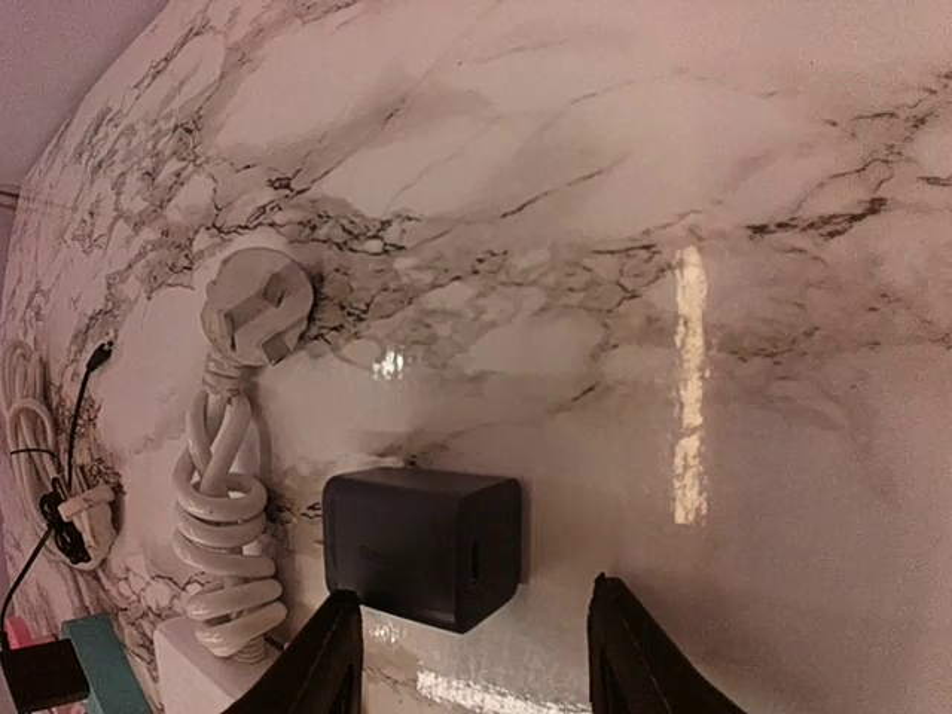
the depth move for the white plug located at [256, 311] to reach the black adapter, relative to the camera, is closer
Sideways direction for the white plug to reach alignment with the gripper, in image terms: right.
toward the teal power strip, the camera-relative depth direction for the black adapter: farther
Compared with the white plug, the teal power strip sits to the left in the photo.
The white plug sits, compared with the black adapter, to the left in the photo.
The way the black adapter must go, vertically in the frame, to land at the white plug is up.
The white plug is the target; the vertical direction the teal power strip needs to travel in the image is up.
